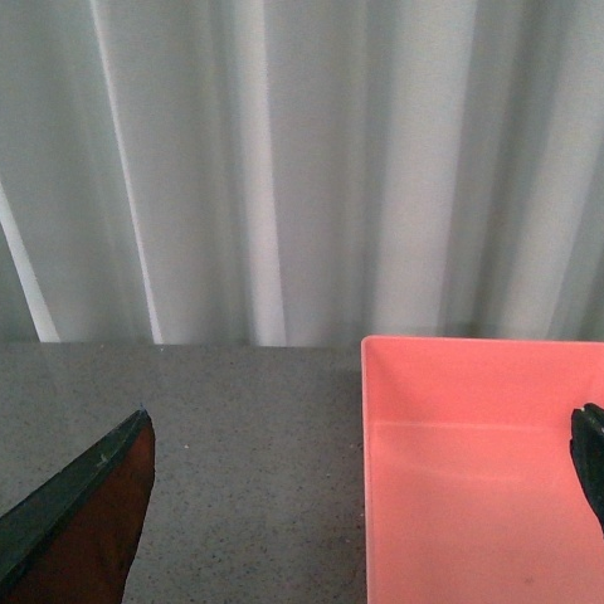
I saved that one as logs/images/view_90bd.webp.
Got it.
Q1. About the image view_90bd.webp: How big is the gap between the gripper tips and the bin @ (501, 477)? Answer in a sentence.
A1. I estimate 41.6 centimeters.

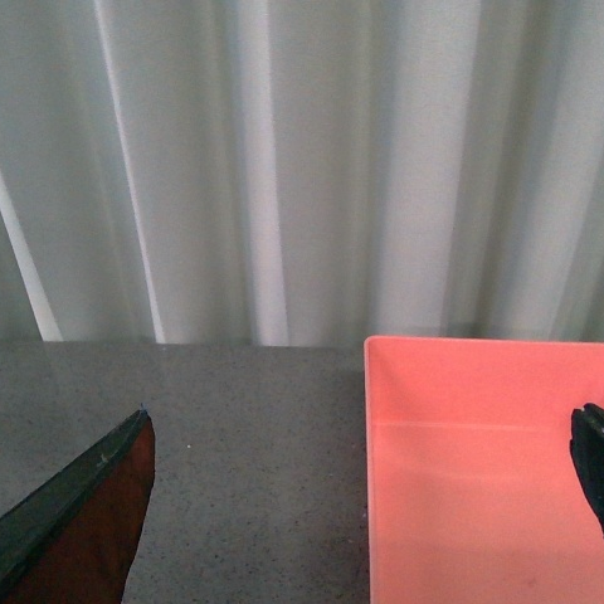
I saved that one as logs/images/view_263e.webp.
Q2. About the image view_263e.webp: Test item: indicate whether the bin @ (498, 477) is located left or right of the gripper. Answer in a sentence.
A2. It's right for the bin @ (498, 477).

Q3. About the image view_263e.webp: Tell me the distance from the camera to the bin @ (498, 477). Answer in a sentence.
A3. I'd estimate 45.7 centimeters.

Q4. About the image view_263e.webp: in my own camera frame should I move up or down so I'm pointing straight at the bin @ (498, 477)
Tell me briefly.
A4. Looks like down.

